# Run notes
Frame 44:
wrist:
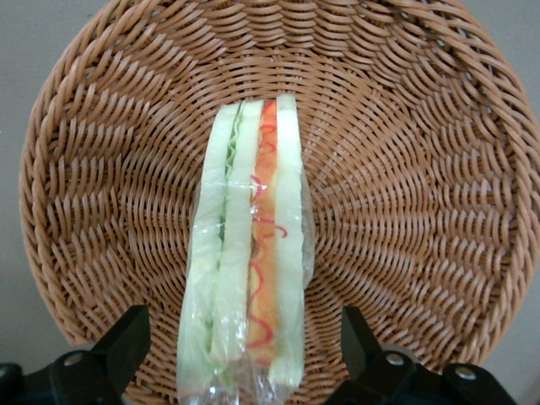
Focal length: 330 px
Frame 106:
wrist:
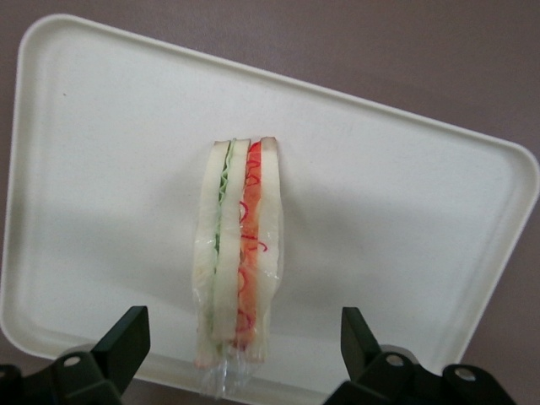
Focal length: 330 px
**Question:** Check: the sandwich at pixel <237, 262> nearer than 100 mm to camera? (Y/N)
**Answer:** N

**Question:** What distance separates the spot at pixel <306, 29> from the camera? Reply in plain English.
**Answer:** The z-distance from the camera to the spot at pixel <306, 29> is 225 mm.

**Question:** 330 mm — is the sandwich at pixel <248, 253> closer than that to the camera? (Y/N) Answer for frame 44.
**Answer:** Y

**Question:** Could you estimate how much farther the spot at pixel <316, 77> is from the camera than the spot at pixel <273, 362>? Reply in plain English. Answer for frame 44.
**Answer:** Compared with the spot at pixel <273, 362>, the spot at pixel <316, 77> is farther from the lens by 82 mm.

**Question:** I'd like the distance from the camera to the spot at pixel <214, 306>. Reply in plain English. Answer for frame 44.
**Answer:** The camera depth at the spot at pixel <214, 306> is 126 mm.

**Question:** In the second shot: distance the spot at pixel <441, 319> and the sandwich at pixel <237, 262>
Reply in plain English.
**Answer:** Straight-line distance, the spot at pixel <441, 319> to the sandwich at pixel <237, 262>: 197 mm.

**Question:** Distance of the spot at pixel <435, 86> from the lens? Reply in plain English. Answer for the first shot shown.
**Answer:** Along the camera's viewing axis, the spot at pixel <435, 86> is 181 mm out.

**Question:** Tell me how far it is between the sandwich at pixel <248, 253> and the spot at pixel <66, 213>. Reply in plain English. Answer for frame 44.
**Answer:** The vector from the sandwich at pixel <248, 253> to the spot at pixel <66, 213> has a length of 132 mm.

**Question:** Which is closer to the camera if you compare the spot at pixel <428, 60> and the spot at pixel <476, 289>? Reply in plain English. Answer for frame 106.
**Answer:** Measured from the camera, the closer of the spot at pixel <428, 60> and the spot at pixel <476, 289> is the spot at pixel <428, 60>.

